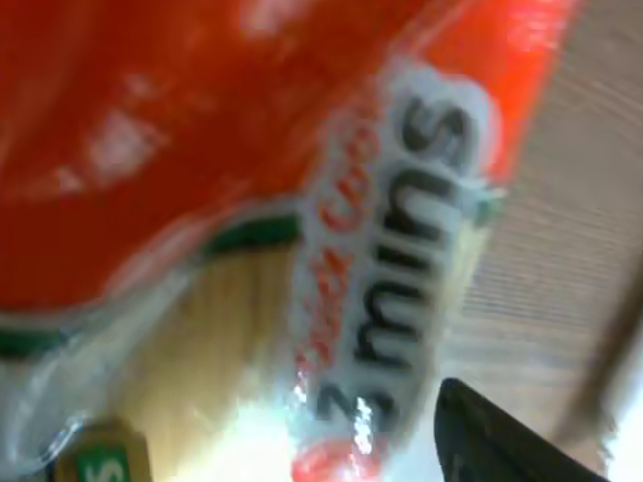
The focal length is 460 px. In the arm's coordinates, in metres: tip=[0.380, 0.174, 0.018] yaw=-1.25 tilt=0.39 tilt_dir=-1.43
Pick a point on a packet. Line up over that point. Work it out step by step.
Packet: at (189, 123)
Where the gripper would land: (239, 323)
Gap right in the image: about -0.010 m
Gap up in the image: about 0.054 m
Image right, in the arm's axes = (cos(yaw), sin(yaw)) = (cos(-1.25), sin(-1.25)) = (0.315, -0.949)
Image up, in the arm's axes = (-sin(yaw), cos(yaw)) = (0.949, 0.315)
Move = gap right * image right + gap up * image up = -0.010 * (0.315, -0.949) + 0.054 * (0.949, 0.315) = (0.048, 0.027) m
New position = tip + move = (0.380, 0.174) + (0.048, 0.027) = (0.428, 0.201) m
Distance to move = sqrt(0.048^2 + 0.027^2) = 0.055 m
Lined up before the move (within 0.02 m)? 0.055 >= 0.02, so no
